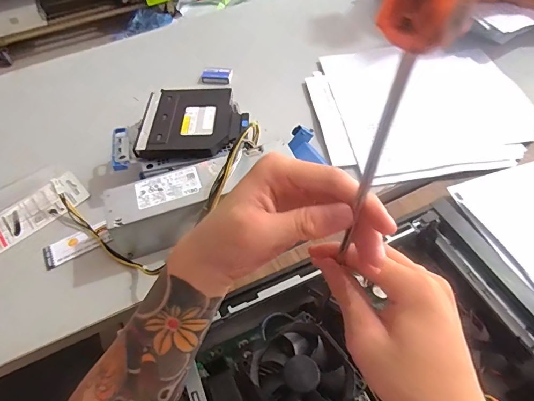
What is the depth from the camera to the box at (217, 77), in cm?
69.2
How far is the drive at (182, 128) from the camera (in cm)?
55.3
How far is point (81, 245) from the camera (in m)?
0.501
